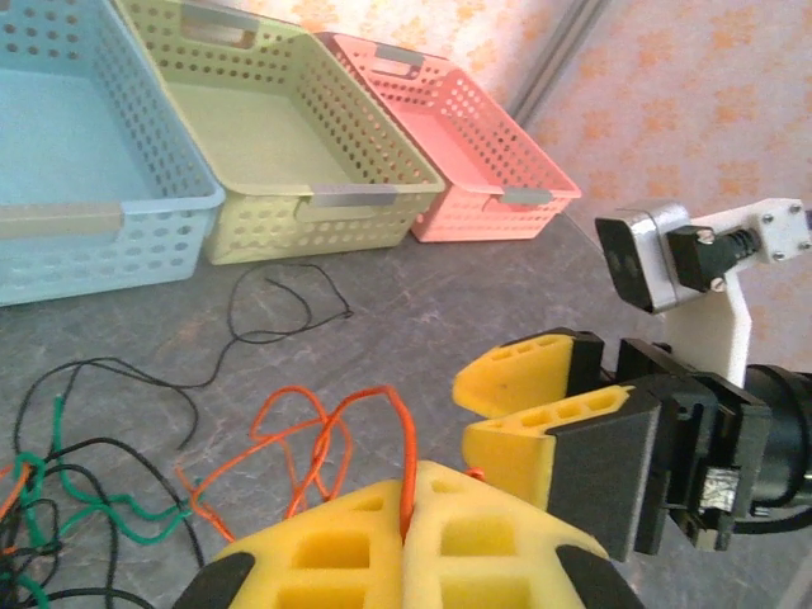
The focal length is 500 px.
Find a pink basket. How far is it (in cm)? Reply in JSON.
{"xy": [505, 190], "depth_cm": 49.6}
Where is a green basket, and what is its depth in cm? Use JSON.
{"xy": [320, 174], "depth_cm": 52.3}
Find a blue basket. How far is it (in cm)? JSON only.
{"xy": [117, 209], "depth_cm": 27.1}
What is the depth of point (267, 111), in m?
0.562
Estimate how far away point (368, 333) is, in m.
0.407
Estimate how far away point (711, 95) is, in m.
0.657
